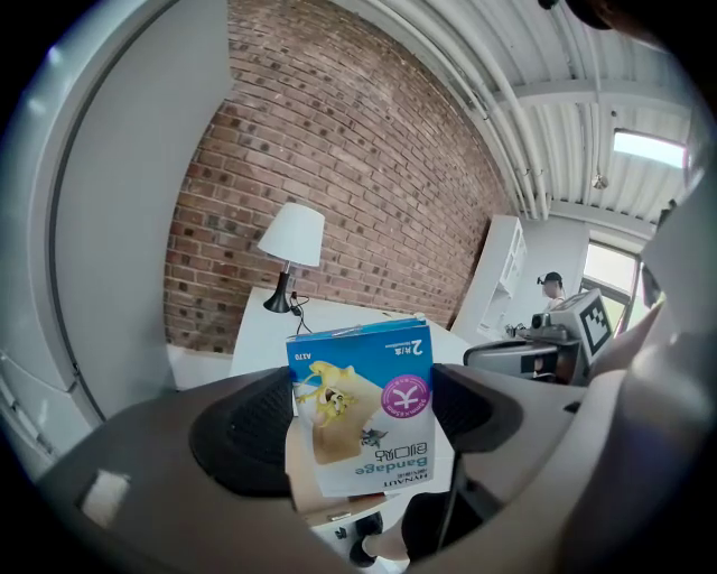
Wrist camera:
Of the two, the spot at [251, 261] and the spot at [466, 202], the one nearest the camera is the spot at [251, 261].
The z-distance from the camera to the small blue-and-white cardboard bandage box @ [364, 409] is eighty millimetres.
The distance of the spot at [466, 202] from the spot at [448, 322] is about one thousand one hundred ninety-eight millimetres.
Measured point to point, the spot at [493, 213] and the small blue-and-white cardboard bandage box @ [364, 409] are two thousand two hundred eighty-three millimetres apart.
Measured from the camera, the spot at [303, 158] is six hundred twenty-one millimetres away.
